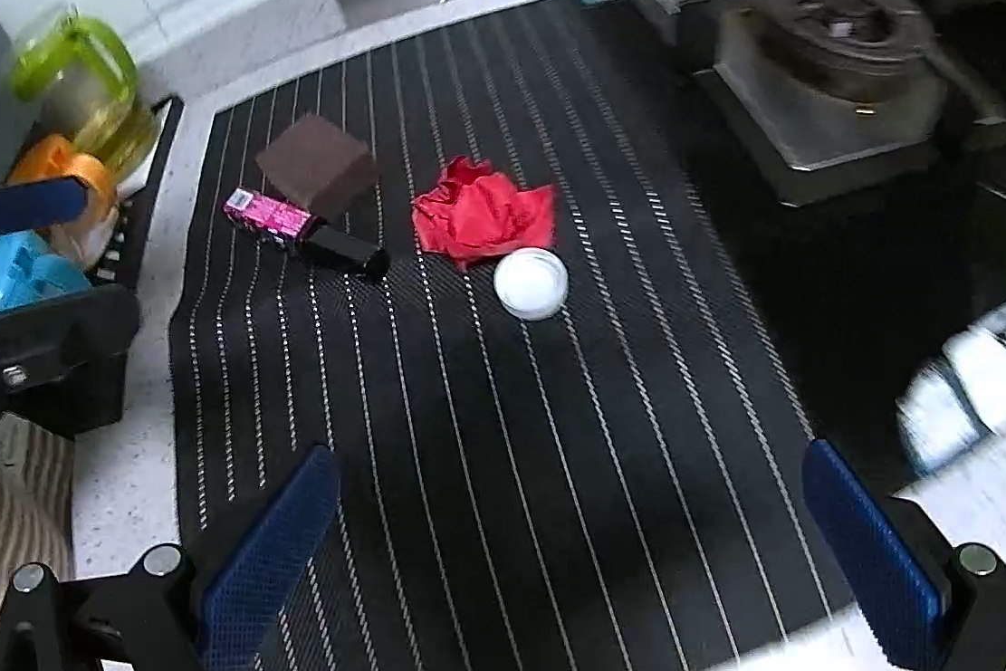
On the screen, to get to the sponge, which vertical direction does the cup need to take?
up
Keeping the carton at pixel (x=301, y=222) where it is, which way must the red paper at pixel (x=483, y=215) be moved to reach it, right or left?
left
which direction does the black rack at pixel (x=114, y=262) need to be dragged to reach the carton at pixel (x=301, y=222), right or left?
right
